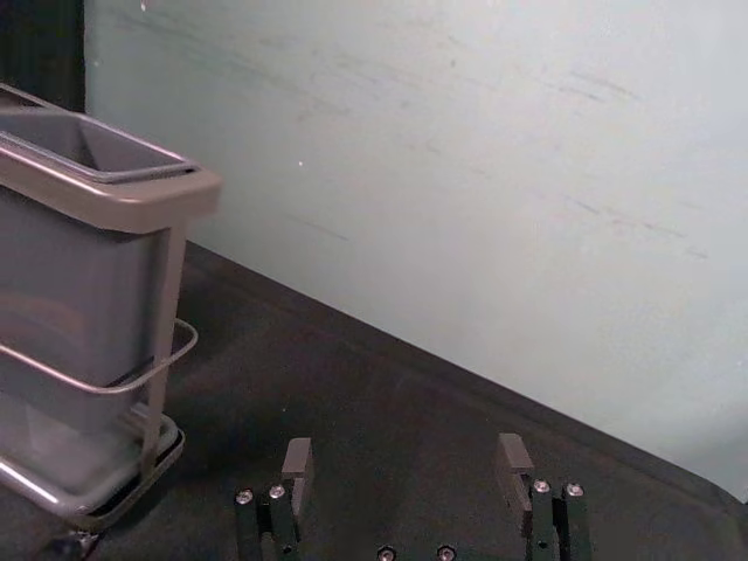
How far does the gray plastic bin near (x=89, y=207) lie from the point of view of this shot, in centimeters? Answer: approx. 13.9 cm
